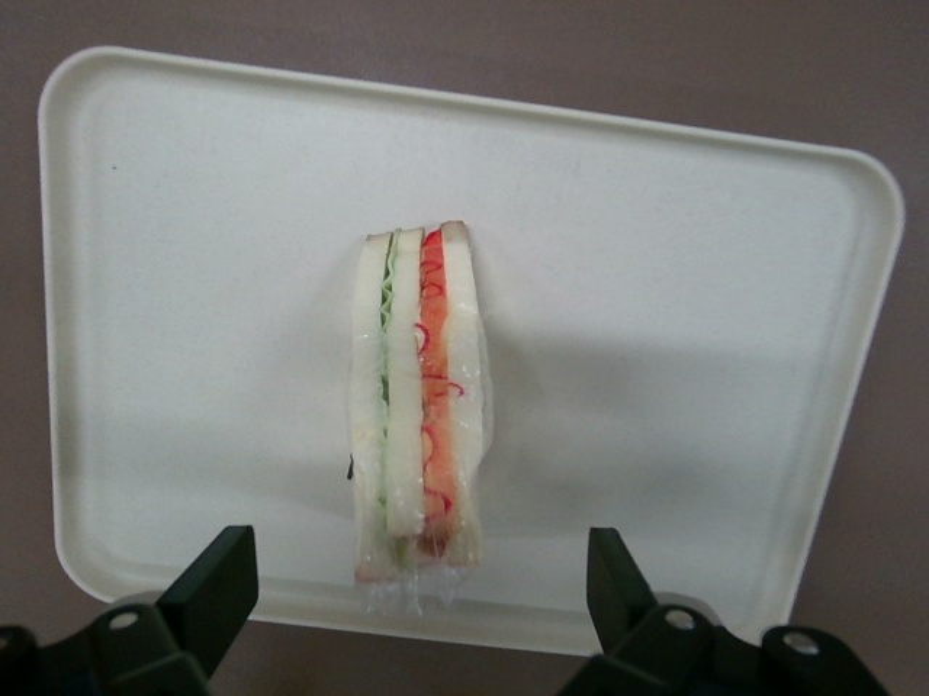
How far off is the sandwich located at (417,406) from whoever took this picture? 198 millimetres
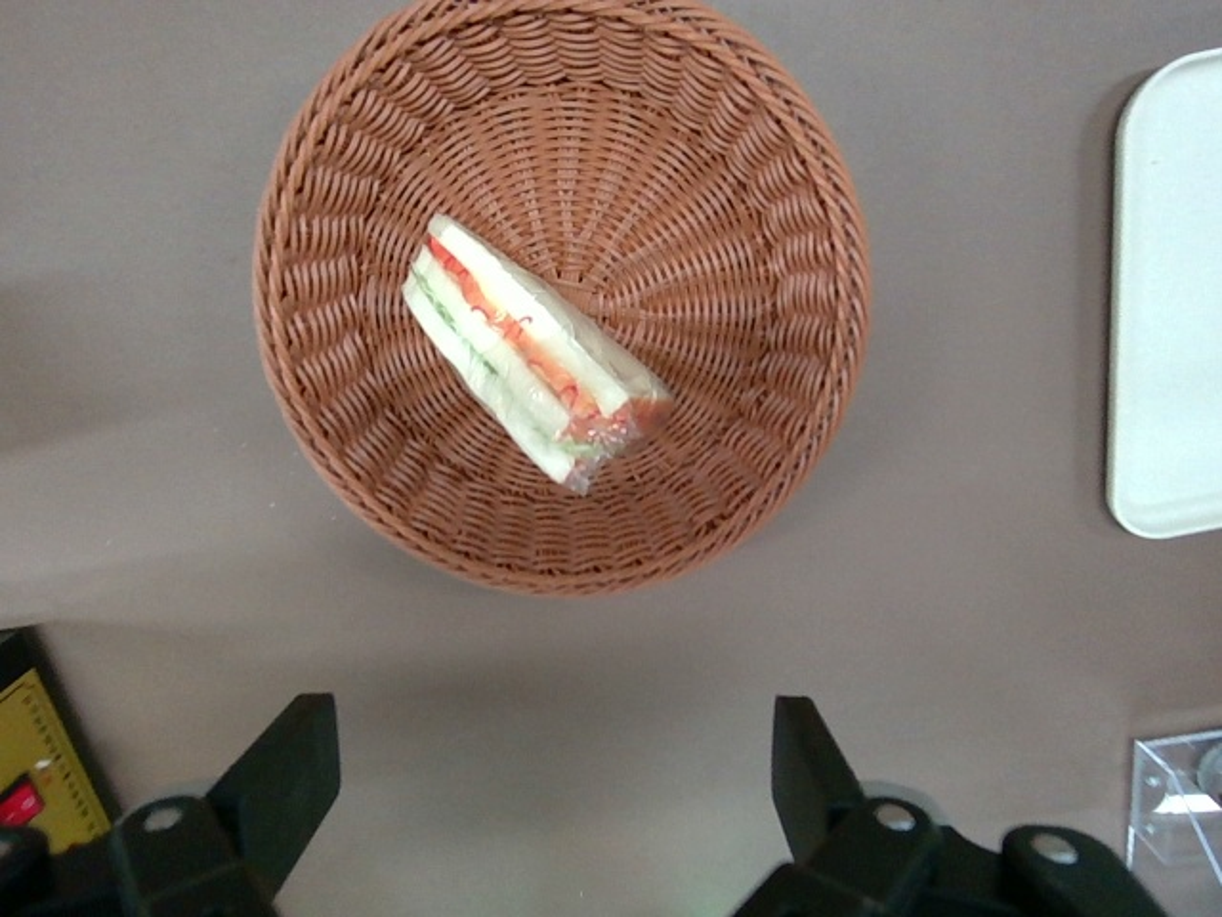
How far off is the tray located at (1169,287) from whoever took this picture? 407 millimetres
